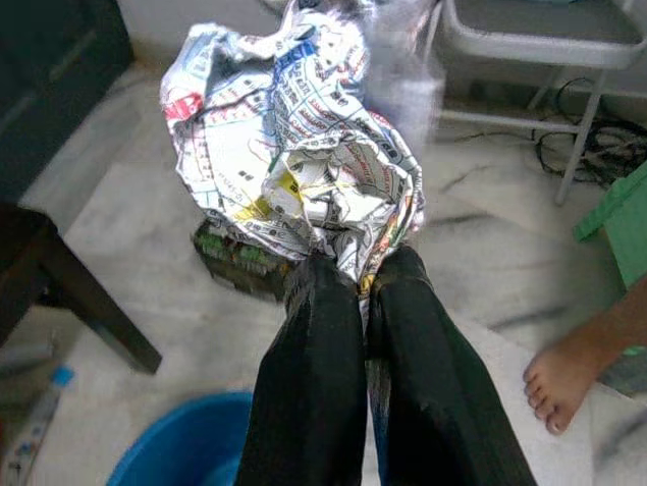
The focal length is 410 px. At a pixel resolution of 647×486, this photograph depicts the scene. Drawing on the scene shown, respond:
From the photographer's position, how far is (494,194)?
1018mm

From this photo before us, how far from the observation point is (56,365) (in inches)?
30.37

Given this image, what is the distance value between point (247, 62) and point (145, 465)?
0.527 meters

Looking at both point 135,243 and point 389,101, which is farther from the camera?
point 135,243

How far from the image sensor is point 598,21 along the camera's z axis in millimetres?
801

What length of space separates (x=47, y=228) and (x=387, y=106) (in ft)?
1.529

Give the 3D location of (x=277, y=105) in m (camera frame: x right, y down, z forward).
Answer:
(-0.011, -0.033, 0.099)

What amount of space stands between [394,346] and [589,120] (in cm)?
106.6

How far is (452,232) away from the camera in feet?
3.115

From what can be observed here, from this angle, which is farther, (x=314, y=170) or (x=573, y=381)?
(x=573, y=381)

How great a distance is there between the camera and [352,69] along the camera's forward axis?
0.094 m

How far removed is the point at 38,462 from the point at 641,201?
3.838ft

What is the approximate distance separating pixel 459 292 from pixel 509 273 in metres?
0.127

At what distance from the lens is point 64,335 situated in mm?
809

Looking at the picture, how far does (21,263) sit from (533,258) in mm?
913

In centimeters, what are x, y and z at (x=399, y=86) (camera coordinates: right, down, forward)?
(1.7, -3.5, 9.2)

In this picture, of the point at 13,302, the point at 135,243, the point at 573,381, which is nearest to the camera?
the point at 13,302

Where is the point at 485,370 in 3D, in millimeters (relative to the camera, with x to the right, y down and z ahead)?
(25, 20, 65)

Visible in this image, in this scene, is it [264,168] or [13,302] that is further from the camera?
[13,302]

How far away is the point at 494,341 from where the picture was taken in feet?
2.675

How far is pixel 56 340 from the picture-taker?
802mm

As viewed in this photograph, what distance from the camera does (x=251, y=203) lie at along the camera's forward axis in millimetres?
97

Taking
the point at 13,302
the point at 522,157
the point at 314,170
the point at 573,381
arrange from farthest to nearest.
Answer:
the point at 522,157 > the point at 573,381 > the point at 13,302 > the point at 314,170
